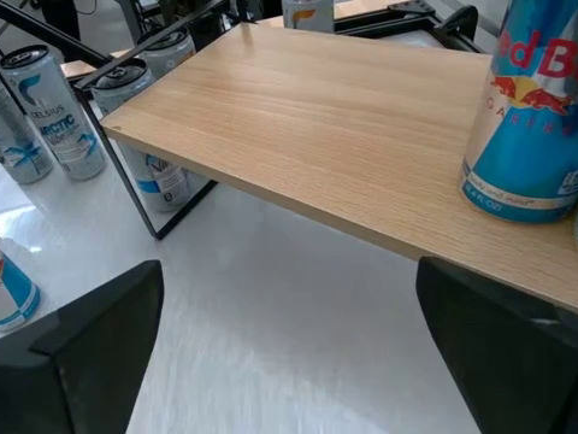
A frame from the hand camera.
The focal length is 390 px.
1. Estimate depth: the blue Red Bull can @ <541, 115>. Give it in cm.
16
2. Estimate depth: the spot at pixel <133, 132>. Give it in cm.
29
3. Estimate depth: the board @ <326, 115>. Give it in cm.
28
4. Estimate depth: the spot at pixel <247, 182>. Give it in cm.
24
5. Estimate depth: the spot at pixel <338, 36>. Give it in cm.
36
6. Estimate depth: the spot at pixel <490, 374>. Give it in cm.
8
